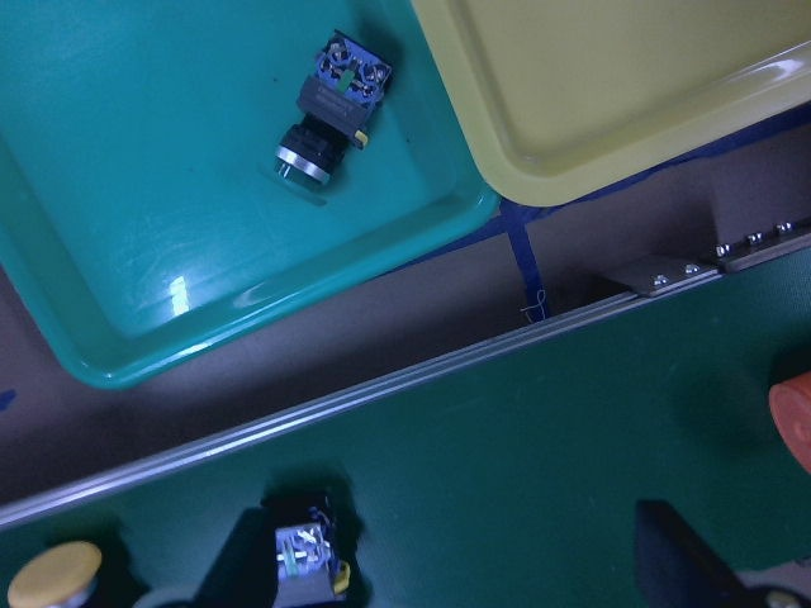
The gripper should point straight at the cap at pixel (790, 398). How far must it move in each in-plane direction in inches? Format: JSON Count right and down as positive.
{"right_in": 5.9, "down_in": -0.3}

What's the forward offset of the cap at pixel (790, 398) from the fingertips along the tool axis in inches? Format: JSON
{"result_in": 3.5}

